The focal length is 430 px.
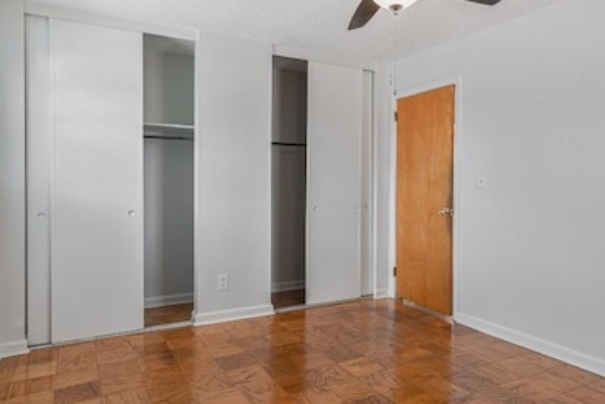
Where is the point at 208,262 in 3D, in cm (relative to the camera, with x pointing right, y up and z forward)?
(-78, -50, 361)

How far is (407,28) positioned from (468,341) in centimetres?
243

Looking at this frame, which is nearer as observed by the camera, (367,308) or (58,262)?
(58,262)

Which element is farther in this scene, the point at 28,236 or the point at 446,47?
the point at 446,47

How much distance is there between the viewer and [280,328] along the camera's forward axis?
11.5 feet

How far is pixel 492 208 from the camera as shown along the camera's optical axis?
336 centimetres

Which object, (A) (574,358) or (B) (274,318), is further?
(B) (274,318)

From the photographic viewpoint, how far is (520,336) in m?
3.16

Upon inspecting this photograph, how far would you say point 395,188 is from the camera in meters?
4.39

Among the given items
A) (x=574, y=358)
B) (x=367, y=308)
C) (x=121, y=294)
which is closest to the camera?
(x=574, y=358)

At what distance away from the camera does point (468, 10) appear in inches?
119

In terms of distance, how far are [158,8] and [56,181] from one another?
142cm

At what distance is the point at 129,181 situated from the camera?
3.30m

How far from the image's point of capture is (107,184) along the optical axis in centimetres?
324

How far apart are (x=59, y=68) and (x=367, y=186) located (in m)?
2.86

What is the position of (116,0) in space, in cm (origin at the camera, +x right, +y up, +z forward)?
(-125, 135, 288)

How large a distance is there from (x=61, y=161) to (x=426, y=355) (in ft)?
9.45

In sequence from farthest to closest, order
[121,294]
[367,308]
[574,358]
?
1. [367,308]
2. [121,294]
3. [574,358]

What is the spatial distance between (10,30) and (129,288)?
197 cm

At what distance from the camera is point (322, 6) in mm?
2963

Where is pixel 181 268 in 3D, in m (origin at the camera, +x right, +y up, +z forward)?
(-1.18, -0.64, 4.24)

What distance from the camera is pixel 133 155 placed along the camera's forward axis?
3313mm

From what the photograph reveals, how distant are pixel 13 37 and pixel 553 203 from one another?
12.5 ft
